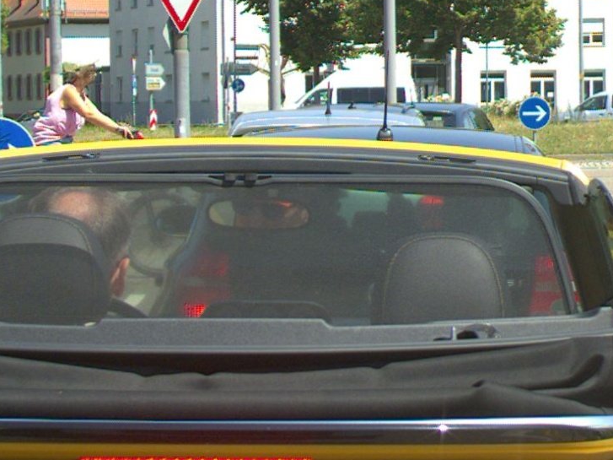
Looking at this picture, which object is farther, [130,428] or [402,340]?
[402,340]

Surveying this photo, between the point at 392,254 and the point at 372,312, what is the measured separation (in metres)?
0.10

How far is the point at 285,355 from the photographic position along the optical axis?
15.3 feet

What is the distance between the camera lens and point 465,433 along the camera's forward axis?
11.9 ft

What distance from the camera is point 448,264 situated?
4628 mm

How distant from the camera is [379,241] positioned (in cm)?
465

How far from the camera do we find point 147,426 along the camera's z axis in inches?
146

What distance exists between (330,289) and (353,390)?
0.86m

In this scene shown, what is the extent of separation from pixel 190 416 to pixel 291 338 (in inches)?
37.5

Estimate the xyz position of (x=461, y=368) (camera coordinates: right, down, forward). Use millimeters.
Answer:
(211, 186, 3927)

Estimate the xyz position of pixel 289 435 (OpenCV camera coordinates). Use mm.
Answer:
(-21, 256, 3640)

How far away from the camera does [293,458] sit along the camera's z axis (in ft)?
11.9

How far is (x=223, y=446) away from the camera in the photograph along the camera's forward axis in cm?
360

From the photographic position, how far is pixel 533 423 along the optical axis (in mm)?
3634

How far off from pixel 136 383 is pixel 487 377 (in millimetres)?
462

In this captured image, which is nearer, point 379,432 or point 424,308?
point 379,432

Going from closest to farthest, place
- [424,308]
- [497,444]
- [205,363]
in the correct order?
[497,444] → [205,363] → [424,308]

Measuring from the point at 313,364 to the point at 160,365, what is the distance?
385mm

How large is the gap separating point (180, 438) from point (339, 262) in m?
1.06

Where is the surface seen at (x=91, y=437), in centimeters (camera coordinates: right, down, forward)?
(-27, 26, 366)

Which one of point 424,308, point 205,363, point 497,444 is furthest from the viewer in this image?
point 424,308

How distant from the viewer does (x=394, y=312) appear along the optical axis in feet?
15.2

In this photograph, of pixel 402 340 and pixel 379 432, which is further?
pixel 402 340
